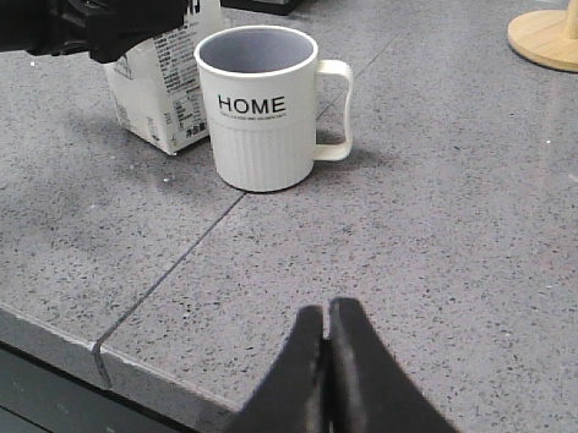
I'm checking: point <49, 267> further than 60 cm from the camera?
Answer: no
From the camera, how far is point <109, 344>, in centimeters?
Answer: 34.1 cm
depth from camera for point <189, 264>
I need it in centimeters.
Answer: 38.3 cm
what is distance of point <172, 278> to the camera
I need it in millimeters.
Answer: 375 mm
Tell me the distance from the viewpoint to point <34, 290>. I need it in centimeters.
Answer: 37.3 cm
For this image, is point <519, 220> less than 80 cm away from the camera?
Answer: yes
